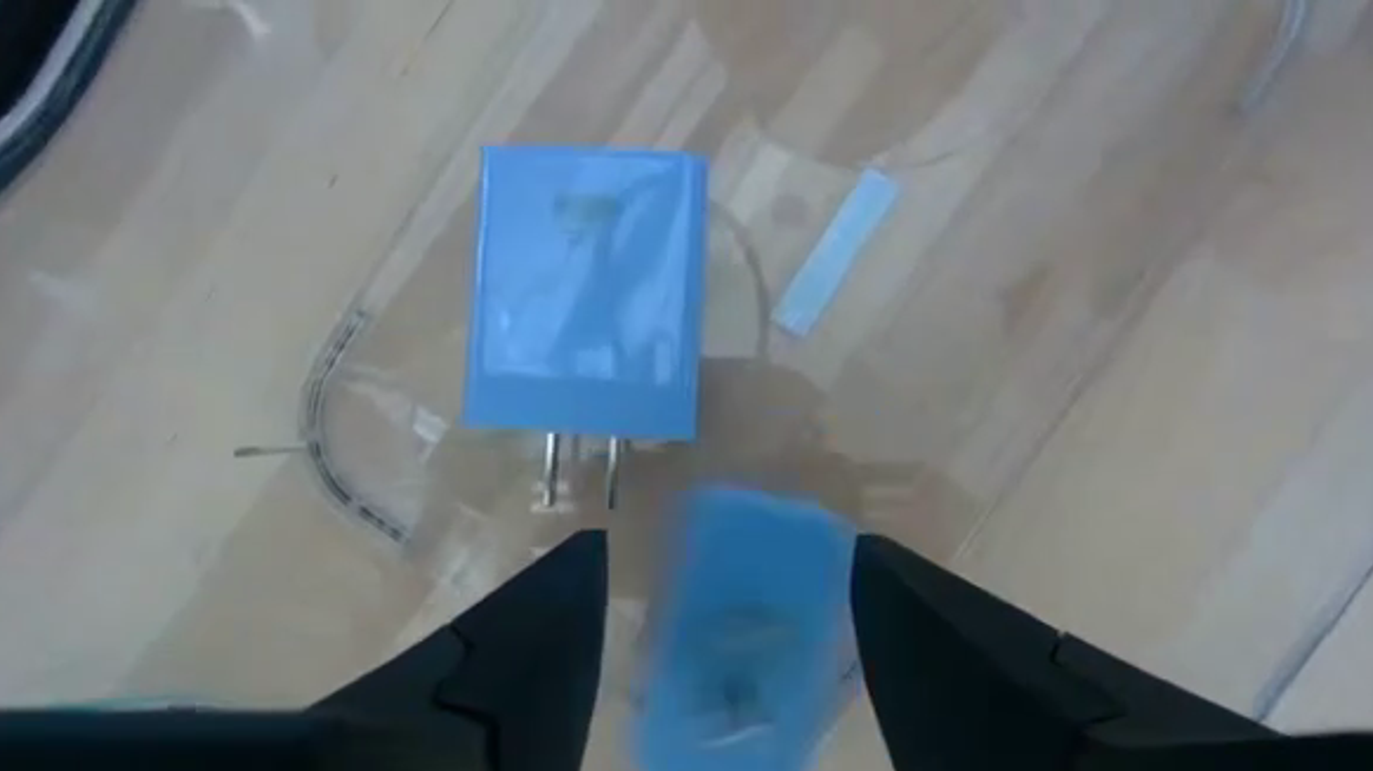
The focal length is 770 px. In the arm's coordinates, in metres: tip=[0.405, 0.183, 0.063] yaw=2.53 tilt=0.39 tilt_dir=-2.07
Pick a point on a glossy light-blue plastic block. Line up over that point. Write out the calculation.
Glossy light-blue plastic block: pixel (583, 366)
Spot straight below the gripper: (720, 545)
Gap right in the picture ≈ -0.026 m
Gap up in the picture ≈ 0.033 m
Picture right, in the arm's axes = (cos(yaw), sin(yaw)) = (cos(2.53), sin(2.53)) = (-0.819, 0.574)
Picture up, in the arm's axes = (-sin(yaw), cos(yaw)) = (-0.574, -0.819)
Move = gap right · picture right + gap up · picture up = -0.026 · (-0.819, 0.574) + 0.033 · (-0.574, -0.819) = (0.002, -0.042) m
New position = tip + move = (0.405, 0.183) + (0.002, -0.042) = (0.407, 0.141) m
Length of the move = √(0.002² + (-0.042)²) = 0.042 m
Lined up already (within 0.02 m)? 0.042 ≥ 0.02, so no
